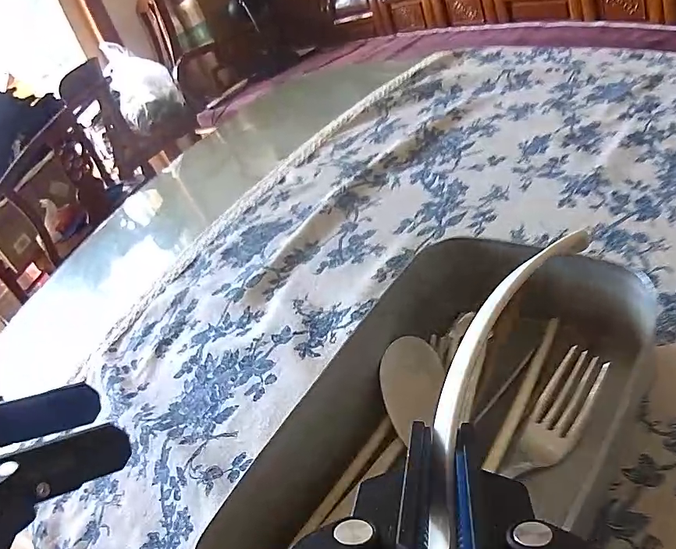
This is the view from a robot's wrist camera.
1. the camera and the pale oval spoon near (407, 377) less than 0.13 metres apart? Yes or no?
no
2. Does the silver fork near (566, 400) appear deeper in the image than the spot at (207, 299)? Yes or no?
no
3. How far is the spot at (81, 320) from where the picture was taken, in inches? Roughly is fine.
20
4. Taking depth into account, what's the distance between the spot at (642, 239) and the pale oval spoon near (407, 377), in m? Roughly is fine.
0.17
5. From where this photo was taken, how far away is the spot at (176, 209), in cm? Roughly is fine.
62
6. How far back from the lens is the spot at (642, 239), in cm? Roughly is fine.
25
